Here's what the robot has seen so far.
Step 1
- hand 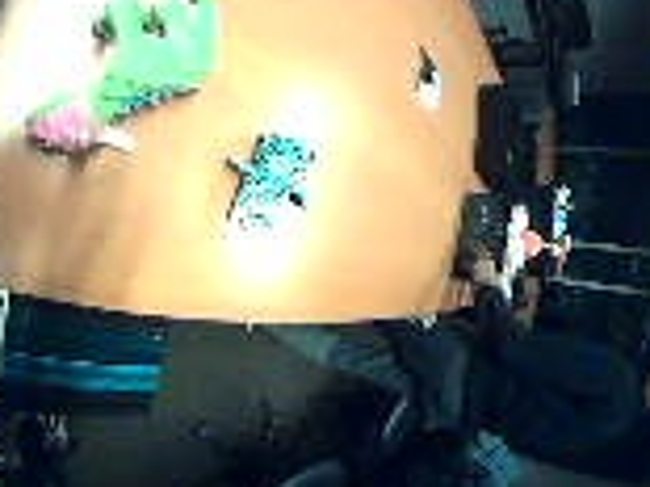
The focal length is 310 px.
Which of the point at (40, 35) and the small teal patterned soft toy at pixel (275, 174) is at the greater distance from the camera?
the small teal patterned soft toy at pixel (275, 174)
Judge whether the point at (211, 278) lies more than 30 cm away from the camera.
yes
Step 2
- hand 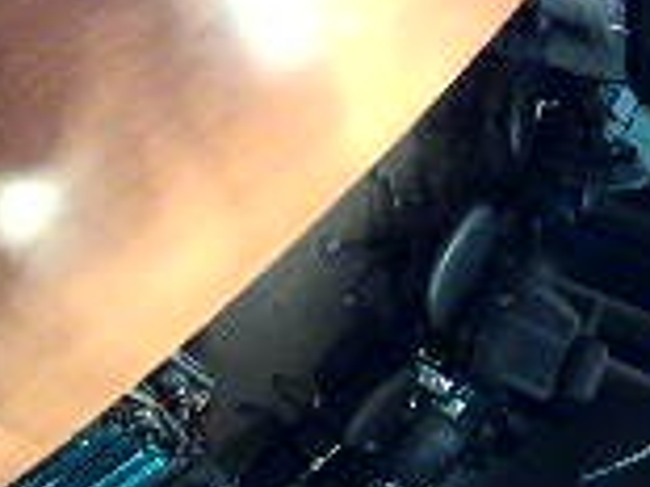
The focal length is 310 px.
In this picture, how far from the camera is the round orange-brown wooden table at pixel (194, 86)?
11.3 cm
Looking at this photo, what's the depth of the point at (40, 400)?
10.9 cm
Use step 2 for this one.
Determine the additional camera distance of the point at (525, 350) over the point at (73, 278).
123.3 cm
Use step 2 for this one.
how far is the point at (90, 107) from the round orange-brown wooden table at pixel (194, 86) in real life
4.4 cm
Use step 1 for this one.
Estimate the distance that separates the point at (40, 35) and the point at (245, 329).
144.3 cm
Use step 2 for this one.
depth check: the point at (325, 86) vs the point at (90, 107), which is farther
the point at (325, 86)
